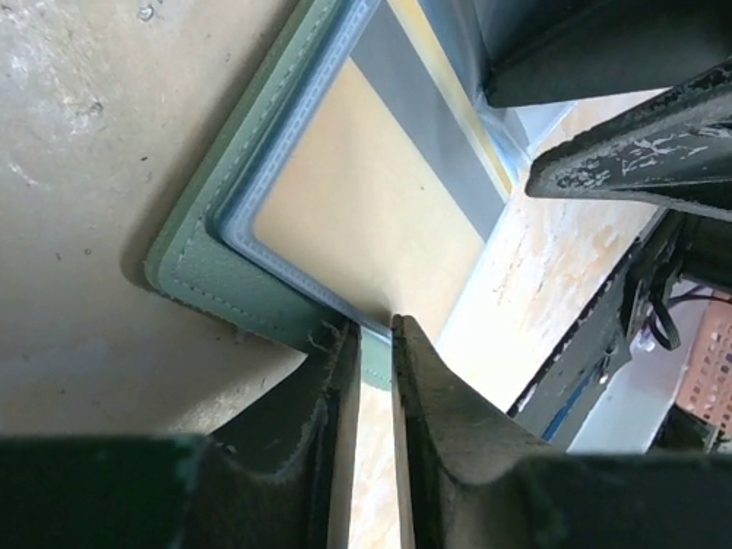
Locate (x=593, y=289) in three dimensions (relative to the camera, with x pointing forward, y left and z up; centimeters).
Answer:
(34.4, -12.5, -0.8)

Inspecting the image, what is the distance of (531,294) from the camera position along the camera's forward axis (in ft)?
0.855

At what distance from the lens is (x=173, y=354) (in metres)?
0.114

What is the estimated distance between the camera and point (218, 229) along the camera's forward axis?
0.338ft

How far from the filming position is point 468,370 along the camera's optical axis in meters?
0.236

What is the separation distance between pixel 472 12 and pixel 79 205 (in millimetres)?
91

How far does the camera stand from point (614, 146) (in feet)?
0.415

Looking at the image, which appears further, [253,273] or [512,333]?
[512,333]

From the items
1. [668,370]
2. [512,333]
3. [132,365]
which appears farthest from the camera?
[668,370]

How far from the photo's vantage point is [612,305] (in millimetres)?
384

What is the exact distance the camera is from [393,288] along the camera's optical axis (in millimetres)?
148

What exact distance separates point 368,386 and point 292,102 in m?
0.092

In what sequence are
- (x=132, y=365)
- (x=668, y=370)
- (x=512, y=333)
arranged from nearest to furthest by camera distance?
(x=132, y=365) < (x=512, y=333) < (x=668, y=370)

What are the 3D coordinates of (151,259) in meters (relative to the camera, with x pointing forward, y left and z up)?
(0.100, 0.034, 0.002)

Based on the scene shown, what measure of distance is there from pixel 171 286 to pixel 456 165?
0.251 ft

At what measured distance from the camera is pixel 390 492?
22.0 cm

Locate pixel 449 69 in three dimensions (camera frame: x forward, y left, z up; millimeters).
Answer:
(134, -18, 44)

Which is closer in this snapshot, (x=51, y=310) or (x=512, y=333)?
(x=51, y=310)

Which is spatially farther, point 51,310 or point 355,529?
point 355,529

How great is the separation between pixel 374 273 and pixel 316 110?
4.4 cm

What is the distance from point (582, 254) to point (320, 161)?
21.6 cm

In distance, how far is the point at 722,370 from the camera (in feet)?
2.778

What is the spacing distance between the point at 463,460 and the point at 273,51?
71 mm
